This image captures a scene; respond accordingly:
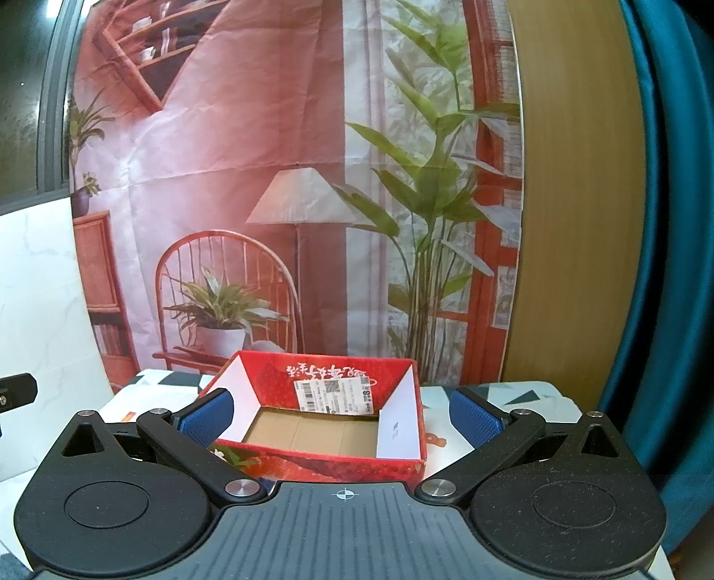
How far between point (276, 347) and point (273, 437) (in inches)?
12.69

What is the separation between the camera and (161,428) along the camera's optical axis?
0.251 ft

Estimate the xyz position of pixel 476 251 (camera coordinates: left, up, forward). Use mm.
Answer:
(-293, 129, 672)

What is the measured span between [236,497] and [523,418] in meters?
0.078

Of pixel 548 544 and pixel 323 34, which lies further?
pixel 323 34

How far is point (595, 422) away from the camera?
0.232 feet

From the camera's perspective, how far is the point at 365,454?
0.484m

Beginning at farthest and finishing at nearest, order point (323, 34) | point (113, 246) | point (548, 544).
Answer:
point (113, 246) > point (323, 34) > point (548, 544)

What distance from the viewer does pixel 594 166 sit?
47.8 cm

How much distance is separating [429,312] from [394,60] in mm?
568

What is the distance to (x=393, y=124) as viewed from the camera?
0.601m

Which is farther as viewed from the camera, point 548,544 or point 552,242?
point 552,242

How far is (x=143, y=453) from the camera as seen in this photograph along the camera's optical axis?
0.078m

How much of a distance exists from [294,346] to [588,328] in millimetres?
695

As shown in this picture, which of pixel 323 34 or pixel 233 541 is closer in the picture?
pixel 233 541

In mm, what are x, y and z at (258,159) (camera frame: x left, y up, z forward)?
(180, 330, 657)

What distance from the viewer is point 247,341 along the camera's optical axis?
2.688ft

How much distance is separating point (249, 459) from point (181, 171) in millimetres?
665

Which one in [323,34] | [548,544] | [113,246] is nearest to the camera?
[548,544]

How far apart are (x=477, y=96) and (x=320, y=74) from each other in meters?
0.335

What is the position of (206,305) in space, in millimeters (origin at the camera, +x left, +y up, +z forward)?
(341, 16, 797)

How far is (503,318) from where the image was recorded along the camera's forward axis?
71.3 cm

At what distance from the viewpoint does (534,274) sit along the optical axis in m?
0.647
